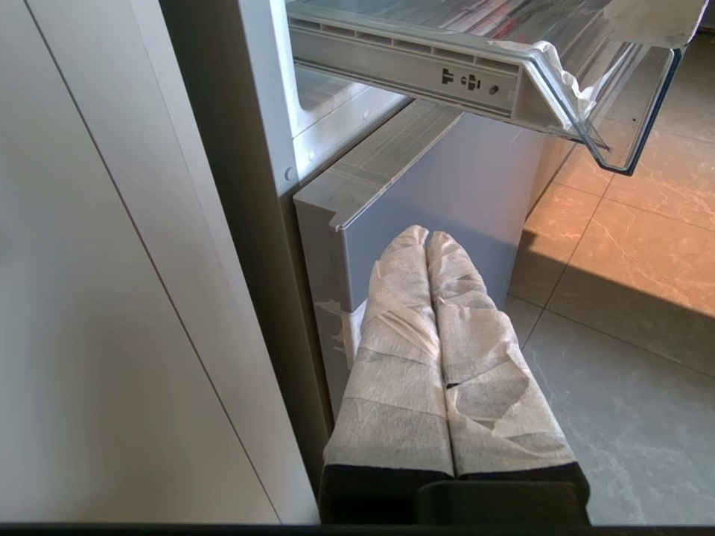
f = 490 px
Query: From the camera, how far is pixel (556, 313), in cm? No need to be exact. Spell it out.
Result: One hundred thirty centimetres.
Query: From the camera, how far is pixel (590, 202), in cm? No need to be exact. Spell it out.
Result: One hundred sixty-one centimetres.
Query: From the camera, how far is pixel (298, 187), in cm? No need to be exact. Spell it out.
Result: Thirty-nine centimetres.
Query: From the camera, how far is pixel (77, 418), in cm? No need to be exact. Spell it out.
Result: Thirty-one centimetres.
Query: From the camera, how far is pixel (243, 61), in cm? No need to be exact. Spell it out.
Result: Thirty centimetres.
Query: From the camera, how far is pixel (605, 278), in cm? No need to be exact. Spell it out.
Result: One hundred thirty-eight centimetres.
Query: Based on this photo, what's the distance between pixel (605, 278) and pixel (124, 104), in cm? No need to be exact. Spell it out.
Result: One hundred forty-one centimetres.
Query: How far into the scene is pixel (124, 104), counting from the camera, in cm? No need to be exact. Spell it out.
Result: Twenty-six centimetres.
